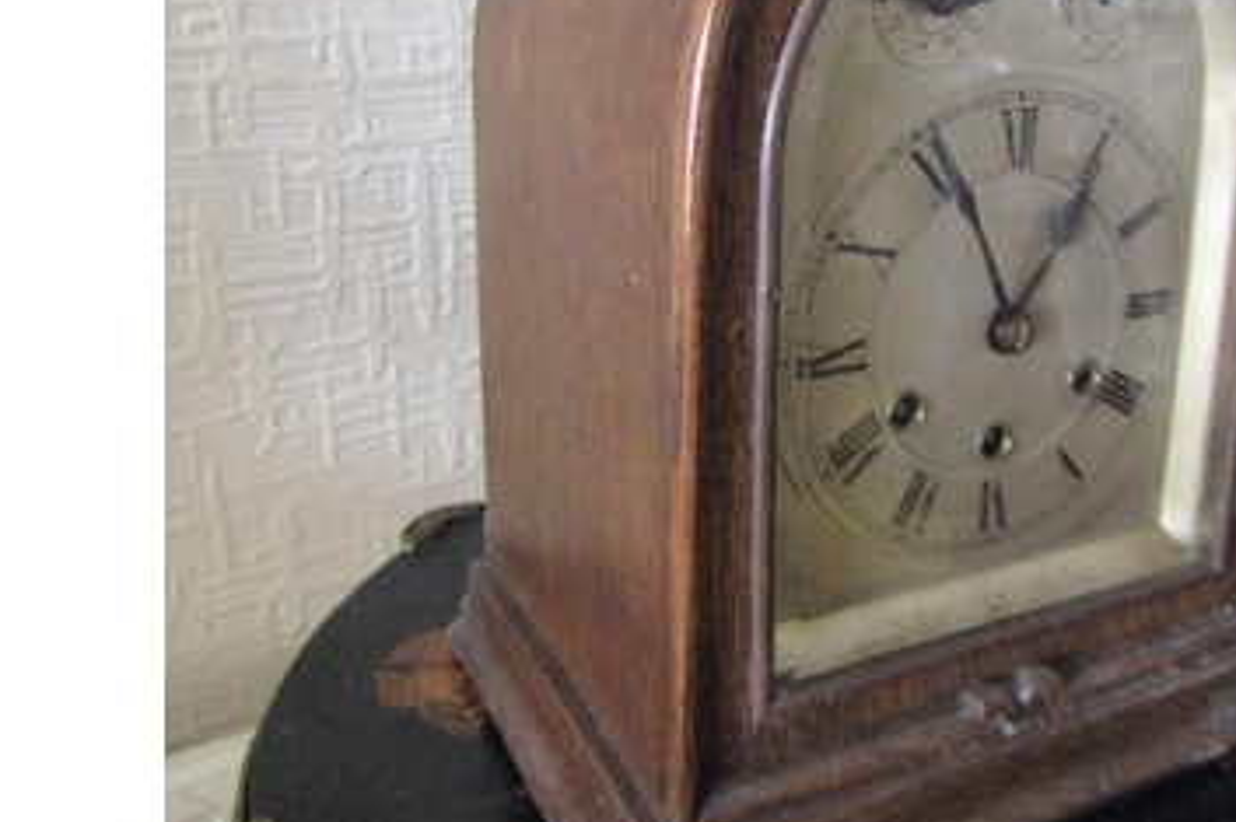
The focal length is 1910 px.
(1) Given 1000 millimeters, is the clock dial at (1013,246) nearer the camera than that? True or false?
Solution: true
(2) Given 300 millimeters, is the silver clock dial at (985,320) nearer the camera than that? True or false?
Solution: false
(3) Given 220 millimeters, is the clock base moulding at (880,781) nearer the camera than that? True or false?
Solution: false
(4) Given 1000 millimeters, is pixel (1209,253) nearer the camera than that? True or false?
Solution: true
